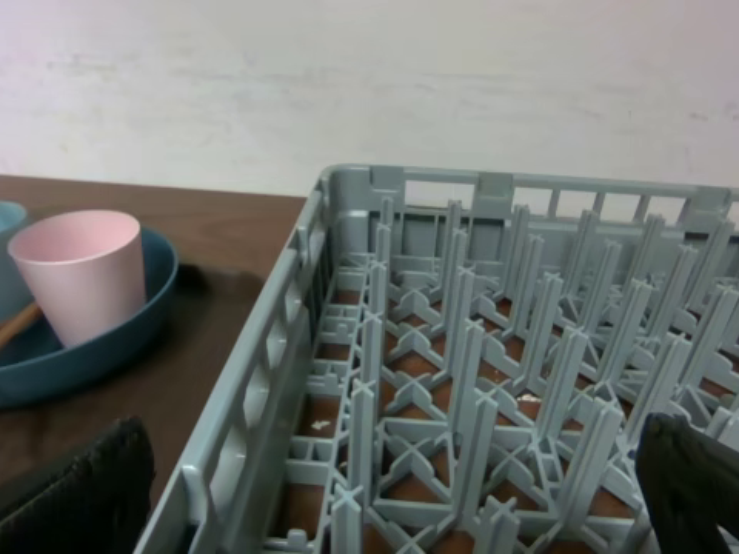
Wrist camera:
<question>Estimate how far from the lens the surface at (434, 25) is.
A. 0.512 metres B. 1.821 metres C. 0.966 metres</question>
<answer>A</answer>
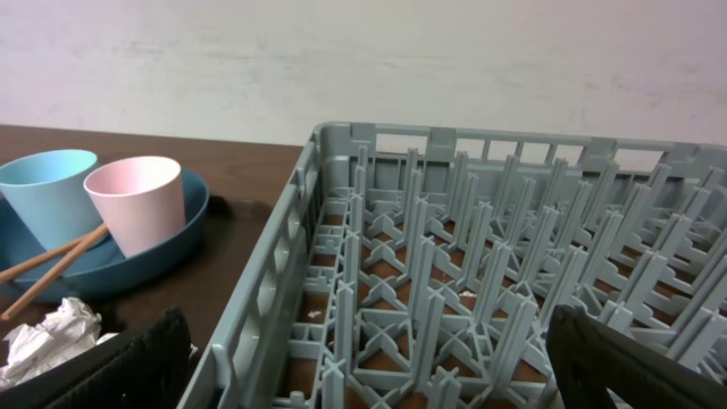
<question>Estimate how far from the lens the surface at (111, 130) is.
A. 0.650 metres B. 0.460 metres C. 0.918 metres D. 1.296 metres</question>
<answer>A</answer>
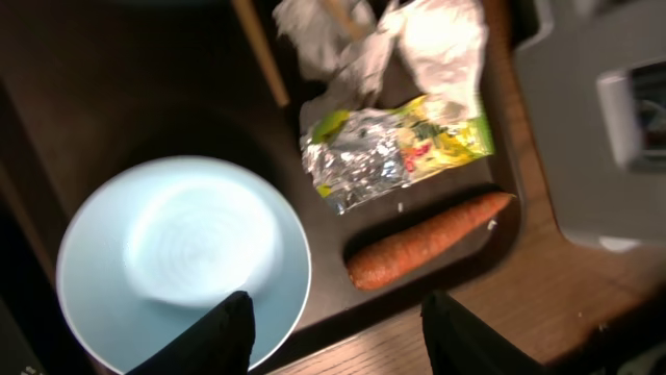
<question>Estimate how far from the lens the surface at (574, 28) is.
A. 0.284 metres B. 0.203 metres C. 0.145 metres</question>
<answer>B</answer>
